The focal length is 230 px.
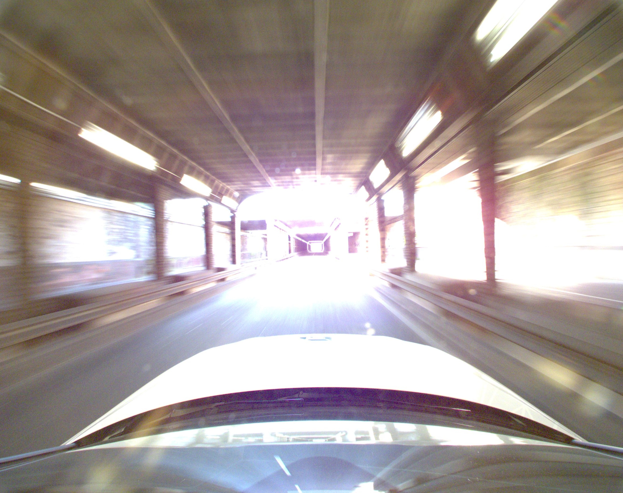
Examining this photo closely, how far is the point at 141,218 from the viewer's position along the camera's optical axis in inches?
577

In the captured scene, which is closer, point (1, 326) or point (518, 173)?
point (1, 326)

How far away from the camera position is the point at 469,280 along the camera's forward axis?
28.0 ft

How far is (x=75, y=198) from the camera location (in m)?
10.5

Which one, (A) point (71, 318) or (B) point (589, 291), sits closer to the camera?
(A) point (71, 318)

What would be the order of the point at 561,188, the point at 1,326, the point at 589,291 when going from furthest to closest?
the point at 561,188
the point at 589,291
the point at 1,326

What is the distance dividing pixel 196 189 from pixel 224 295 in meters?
4.29

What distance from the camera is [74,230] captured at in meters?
10.6

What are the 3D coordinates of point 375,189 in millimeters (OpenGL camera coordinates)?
(2638, 2449, -10385)

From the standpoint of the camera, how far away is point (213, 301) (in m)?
7.39

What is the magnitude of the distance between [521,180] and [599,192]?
298 centimetres

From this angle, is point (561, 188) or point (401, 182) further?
point (561, 188)

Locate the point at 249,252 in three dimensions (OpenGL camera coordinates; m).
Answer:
(-10.52, -1.14, -36.73)

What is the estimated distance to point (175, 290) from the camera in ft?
22.9

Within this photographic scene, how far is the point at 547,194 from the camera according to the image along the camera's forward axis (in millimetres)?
9004

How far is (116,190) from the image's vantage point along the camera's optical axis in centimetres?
1163

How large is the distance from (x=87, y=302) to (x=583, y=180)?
1401cm

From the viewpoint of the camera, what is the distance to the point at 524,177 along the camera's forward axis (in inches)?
391

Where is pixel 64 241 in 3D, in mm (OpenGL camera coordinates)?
(-10954, 178, -10142)

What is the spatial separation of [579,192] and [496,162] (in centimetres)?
725

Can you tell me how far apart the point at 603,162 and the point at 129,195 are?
19.9m

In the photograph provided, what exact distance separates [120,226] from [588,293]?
19.4 metres

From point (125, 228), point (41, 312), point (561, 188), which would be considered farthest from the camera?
point (125, 228)
